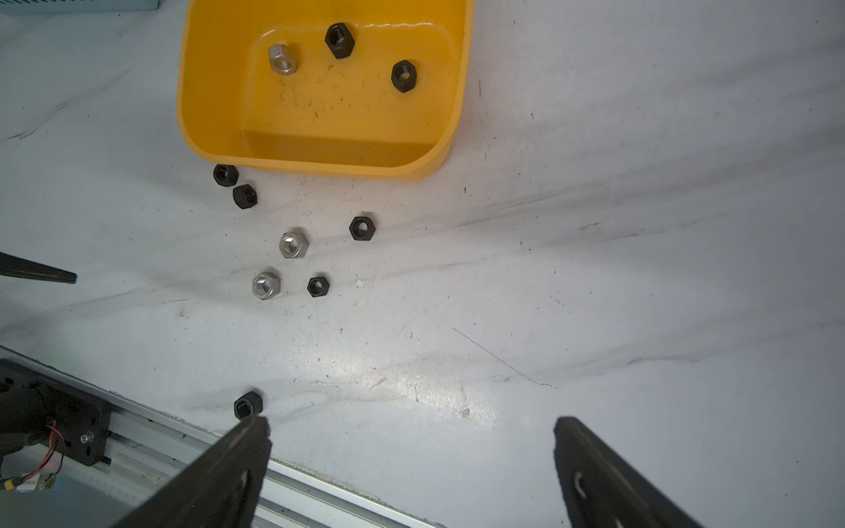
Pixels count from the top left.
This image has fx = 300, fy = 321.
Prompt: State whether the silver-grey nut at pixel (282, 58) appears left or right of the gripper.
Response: Left.

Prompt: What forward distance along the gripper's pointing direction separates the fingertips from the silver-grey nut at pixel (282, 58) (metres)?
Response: 0.274 metres.

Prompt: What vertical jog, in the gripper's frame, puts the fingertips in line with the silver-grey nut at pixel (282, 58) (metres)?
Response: 0.127 metres up.

